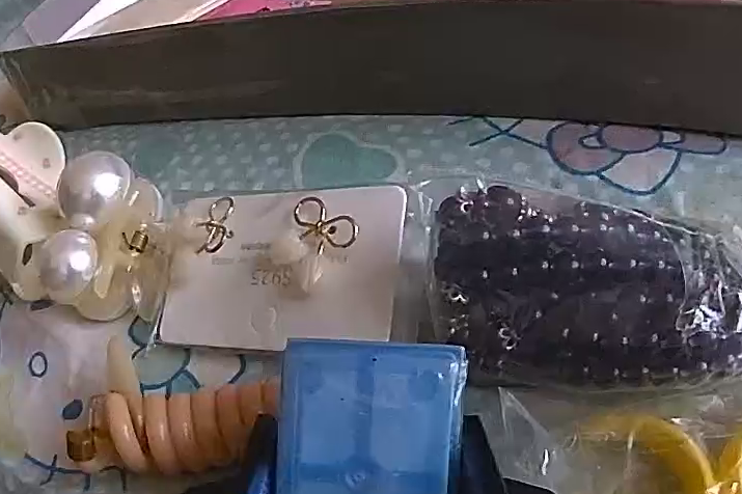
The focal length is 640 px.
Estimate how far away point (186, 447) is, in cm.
12.5
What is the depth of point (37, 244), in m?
0.170
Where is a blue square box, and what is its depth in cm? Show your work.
Pixel: (369, 418)
Edges: (277, 458), (451, 471)
Apparent span = sqrt((451 - 277)^2 + (471 - 458)^2) = 174 px
Real span: about 2.8 cm
Distance = focal length * real span / apparent span = 640 * 2.8 / 174 = 10.3 cm
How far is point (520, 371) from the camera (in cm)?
12.0
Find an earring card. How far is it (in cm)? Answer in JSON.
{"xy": [230, 296], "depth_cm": 15.1}
